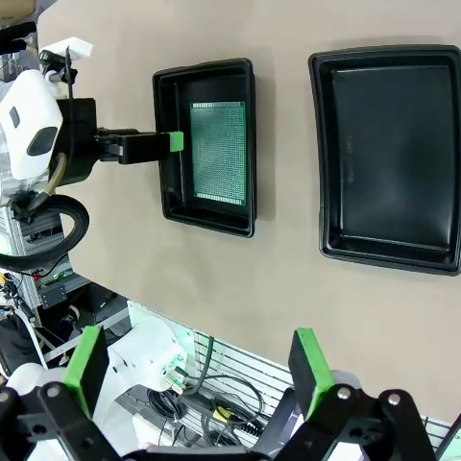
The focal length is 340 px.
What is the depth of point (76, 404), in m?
0.097
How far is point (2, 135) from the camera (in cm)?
25.1
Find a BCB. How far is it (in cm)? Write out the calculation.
Location: (218, 153)
Opposite edges: (217, 102), (220, 200)
Span in pixels = √((220 - 217)² + (200 - 102)²) = 98 px
True span ≈ 12.0 cm
Depth = focal length · true span / span in pixels = 340 · 12.0 / 98 = 41.6 cm
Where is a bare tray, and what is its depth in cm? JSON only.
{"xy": [391, 143], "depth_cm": 26.6}
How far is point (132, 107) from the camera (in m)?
0.472
